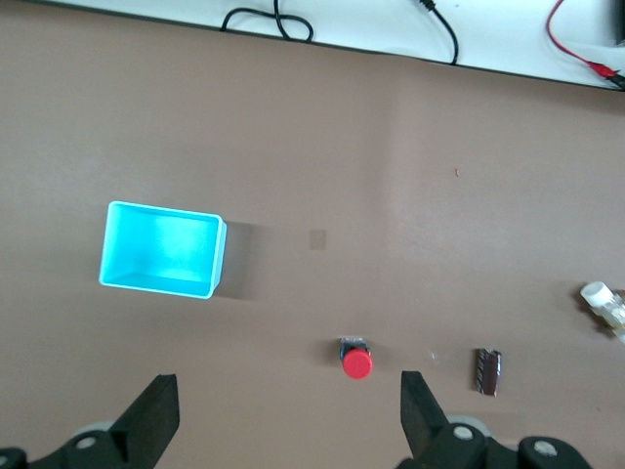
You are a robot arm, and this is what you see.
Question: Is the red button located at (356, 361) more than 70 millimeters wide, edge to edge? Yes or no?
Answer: no

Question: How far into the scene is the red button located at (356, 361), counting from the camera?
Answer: 19 inches

